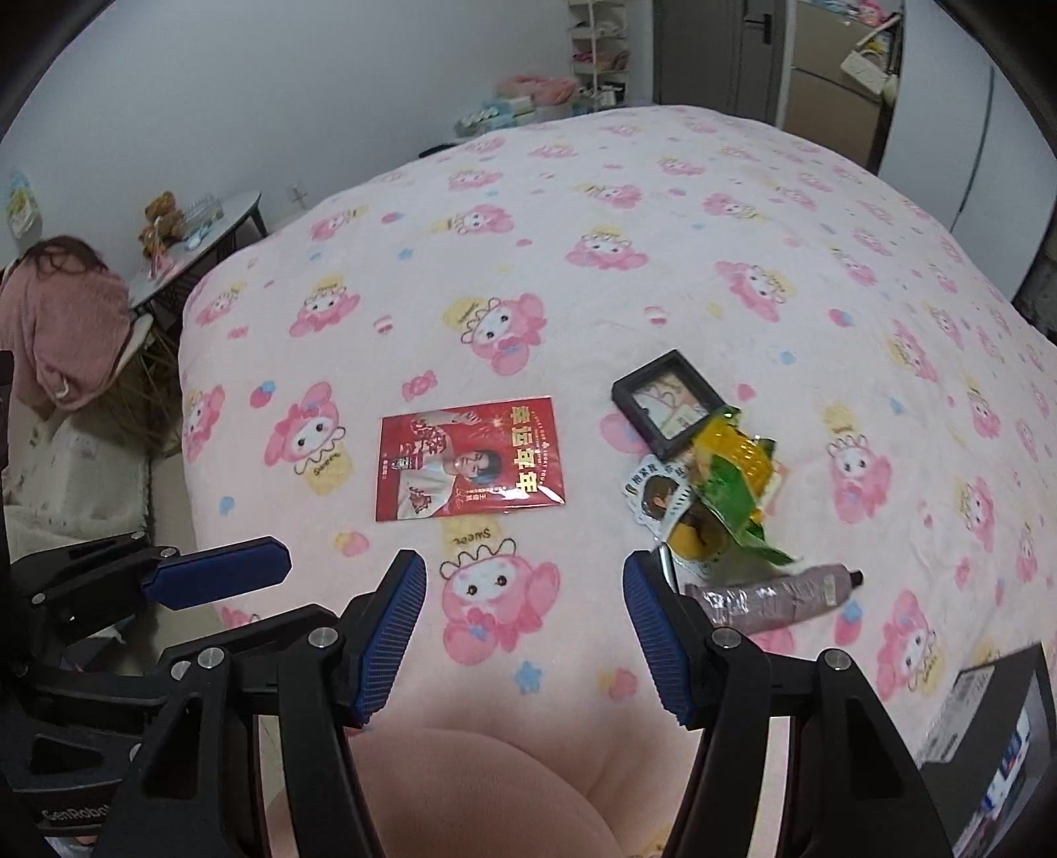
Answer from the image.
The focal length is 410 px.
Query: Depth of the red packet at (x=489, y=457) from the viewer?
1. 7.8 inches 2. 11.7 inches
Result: 2
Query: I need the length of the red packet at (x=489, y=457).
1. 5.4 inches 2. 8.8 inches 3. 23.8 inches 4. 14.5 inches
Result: 1
